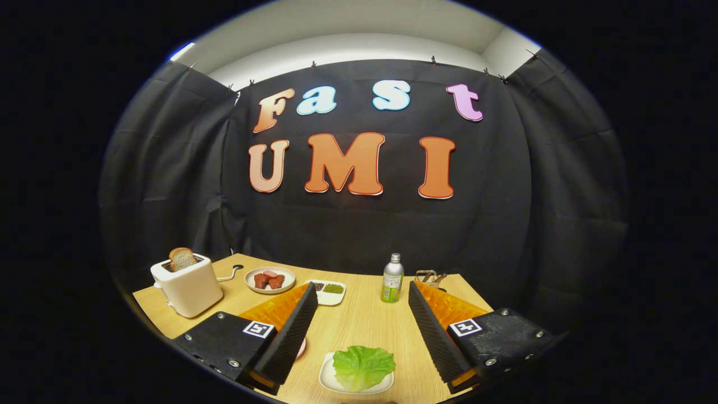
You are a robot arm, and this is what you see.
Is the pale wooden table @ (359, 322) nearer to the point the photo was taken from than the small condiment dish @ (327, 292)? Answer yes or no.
yes

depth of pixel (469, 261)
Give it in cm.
73.1 cm

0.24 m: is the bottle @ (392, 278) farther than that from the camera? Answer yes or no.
yes

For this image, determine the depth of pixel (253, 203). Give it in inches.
37.3 in

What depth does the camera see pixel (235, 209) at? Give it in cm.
97.8 cm

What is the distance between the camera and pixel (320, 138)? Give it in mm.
803 mm

